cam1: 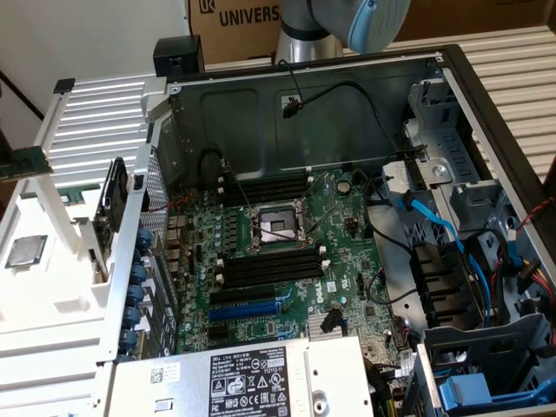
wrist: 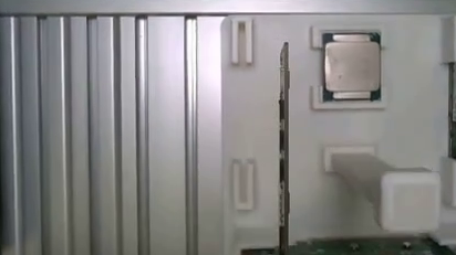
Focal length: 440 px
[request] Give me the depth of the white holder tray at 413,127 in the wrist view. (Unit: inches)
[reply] 13.3
